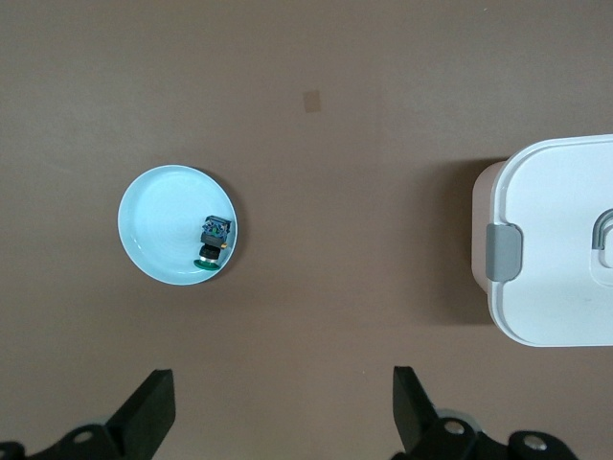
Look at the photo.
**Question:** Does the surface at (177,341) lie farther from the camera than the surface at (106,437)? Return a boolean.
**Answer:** True

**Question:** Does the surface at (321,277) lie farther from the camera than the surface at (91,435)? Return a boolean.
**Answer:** True

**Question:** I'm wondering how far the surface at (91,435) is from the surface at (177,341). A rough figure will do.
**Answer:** 545 millimetres.

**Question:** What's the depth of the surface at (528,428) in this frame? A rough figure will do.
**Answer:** 607 millimetres.

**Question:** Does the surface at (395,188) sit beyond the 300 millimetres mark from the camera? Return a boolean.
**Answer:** True

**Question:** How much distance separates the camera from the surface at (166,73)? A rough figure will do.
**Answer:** 533 millimetres.

